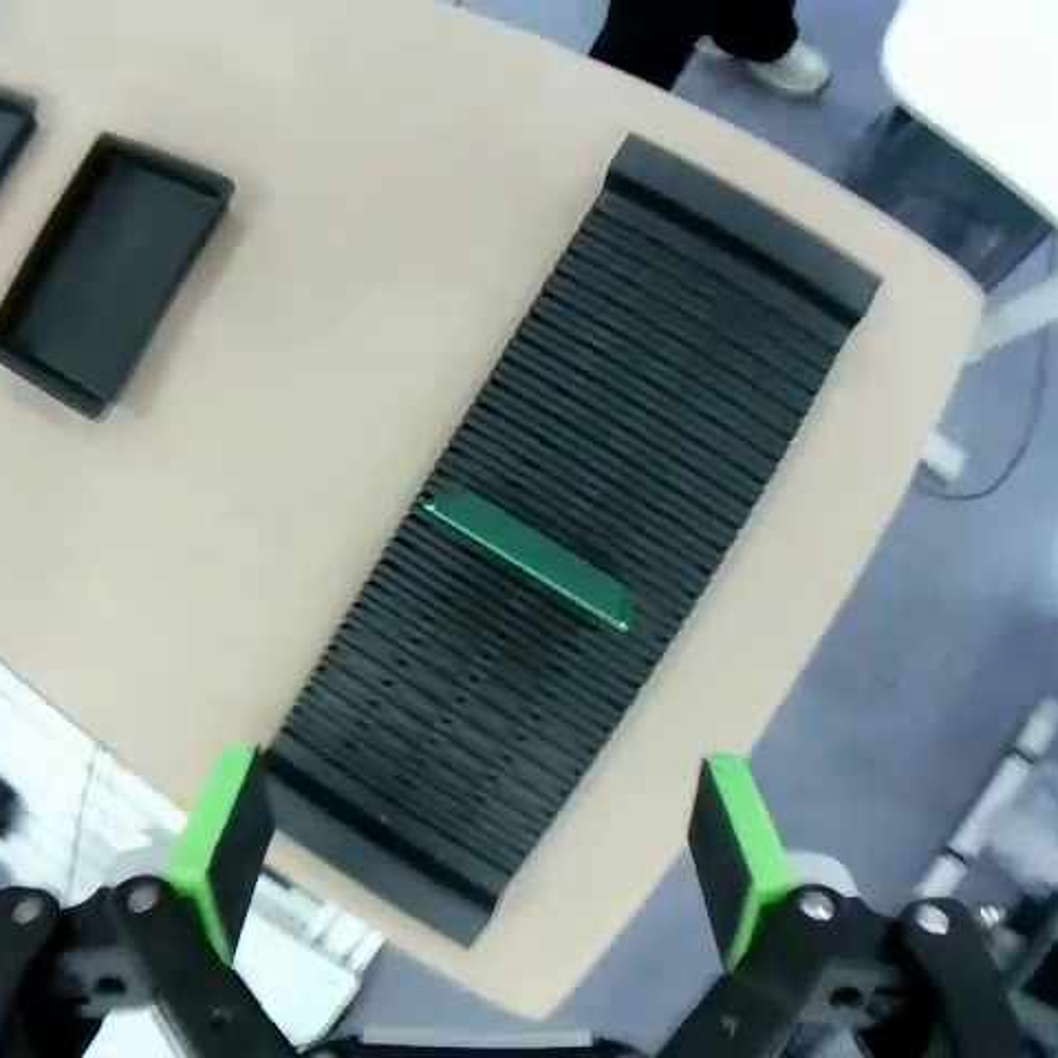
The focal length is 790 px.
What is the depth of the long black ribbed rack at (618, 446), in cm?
47.5
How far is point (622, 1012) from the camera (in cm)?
141.0
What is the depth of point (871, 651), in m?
1.34
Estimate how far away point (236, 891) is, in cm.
11.1
